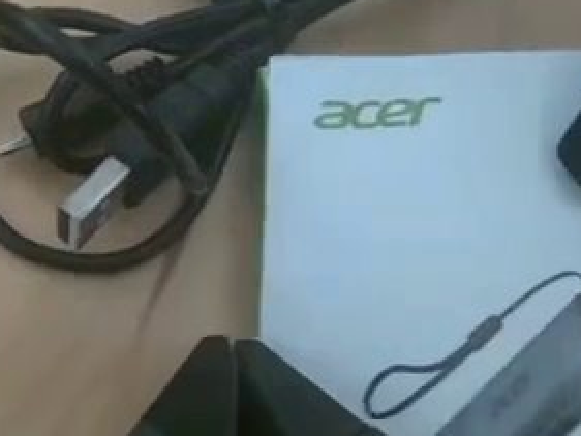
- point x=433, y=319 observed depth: 12 cm
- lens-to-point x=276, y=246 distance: 12 cm
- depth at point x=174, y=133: 11 cm
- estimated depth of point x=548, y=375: 12 cm
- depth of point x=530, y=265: 13 cm
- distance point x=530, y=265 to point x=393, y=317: 3 cm
